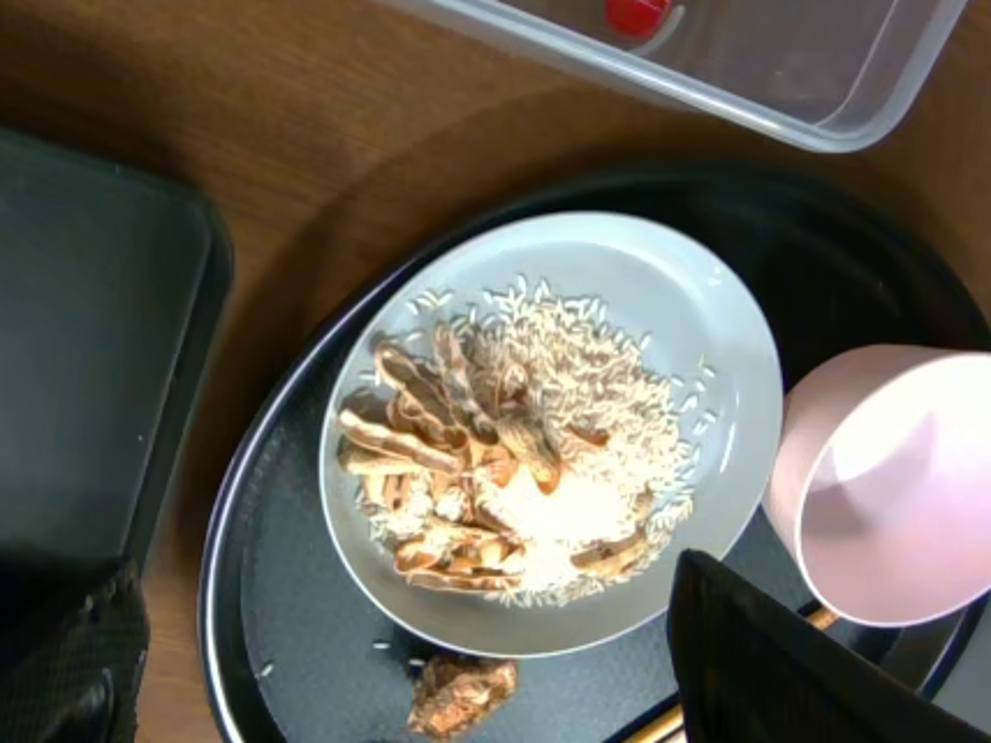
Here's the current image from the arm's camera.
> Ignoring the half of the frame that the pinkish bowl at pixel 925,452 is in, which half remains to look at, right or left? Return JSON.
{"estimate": "left"}
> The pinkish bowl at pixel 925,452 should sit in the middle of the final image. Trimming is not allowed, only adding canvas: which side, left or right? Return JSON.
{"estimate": "right"}
